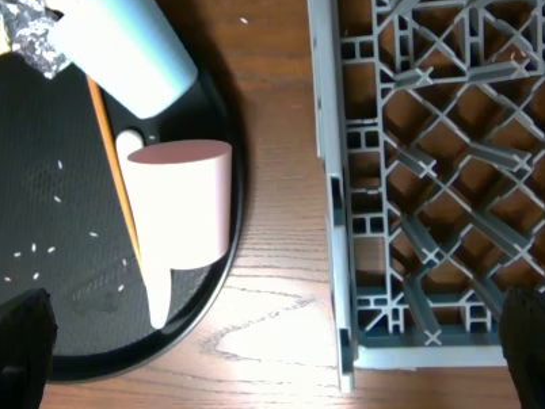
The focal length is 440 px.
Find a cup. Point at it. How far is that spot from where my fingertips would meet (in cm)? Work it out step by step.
Where the fingertips would meet: at (275, 324), depth ≈ 9.5 cm
Cup: at (113, 35), depth ≈ 29.4 cm
Forward = object depth - fingertip depth = 29.4 - 9.5 = 19.9 cm
Right of the fingertips ≈ -10.9 cm
Down from the fingertips ≈ -12.0 cm
Straight-line distance = √(forward² + right² + down²) = √(19.9² + (-10.9)² + (-12.0)²) = 25.7 cm
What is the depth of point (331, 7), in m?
0.249
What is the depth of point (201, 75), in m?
0.352
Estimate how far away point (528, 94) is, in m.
0.319
